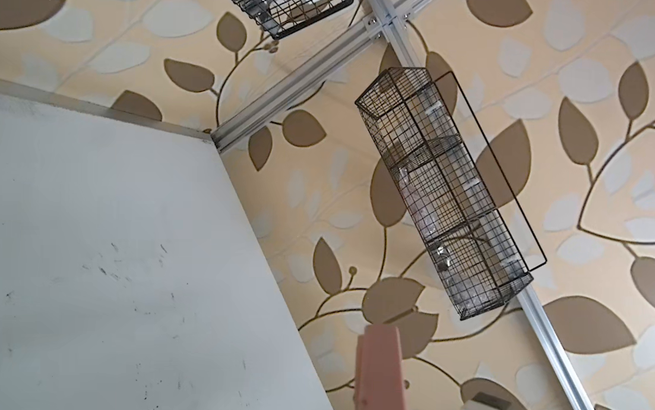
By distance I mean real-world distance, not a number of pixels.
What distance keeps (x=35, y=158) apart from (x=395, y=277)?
22.03 inches

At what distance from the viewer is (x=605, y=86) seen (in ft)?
2.017

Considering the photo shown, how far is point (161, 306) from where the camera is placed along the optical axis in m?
0.545

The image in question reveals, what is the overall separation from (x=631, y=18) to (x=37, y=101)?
873 mm

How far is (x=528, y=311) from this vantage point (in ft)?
2.058

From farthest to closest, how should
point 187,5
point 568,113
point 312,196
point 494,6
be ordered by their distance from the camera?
point 312,196
point 494,6
point 568,113
point 187,5

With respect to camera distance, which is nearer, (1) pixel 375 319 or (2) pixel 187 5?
(2) pixel 187 5

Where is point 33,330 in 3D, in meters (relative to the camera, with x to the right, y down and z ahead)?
(-0.275, 0.114, 0.414)

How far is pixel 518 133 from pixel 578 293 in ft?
0.911

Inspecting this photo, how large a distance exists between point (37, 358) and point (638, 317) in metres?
0.803

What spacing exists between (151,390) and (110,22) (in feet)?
1.371

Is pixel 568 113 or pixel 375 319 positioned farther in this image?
pixel 375 319

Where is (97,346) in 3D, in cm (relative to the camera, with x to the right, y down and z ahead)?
(-24.0, 14.4, 45.4)

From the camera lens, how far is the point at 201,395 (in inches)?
20.62

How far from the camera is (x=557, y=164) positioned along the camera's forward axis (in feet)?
2.097

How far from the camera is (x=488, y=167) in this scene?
26.82 inches

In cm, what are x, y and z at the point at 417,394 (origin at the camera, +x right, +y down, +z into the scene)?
(17.8, 34.8, 73.8)

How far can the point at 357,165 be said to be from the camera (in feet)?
2.626

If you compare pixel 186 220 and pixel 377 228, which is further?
pixel 377 228

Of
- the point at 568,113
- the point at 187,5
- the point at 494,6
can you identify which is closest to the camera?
the point at 187,5

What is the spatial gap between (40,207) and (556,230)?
723 millimetres

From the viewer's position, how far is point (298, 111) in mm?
854

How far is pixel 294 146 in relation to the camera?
857 mm
